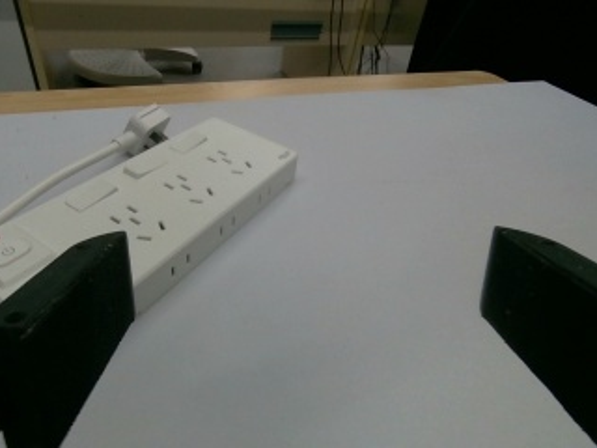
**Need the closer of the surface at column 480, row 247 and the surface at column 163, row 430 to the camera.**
the surface at column 163, row 430

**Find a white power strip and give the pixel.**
column 150, row 219

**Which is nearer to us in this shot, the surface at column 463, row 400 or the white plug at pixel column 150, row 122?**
the surface at column 463, row 400

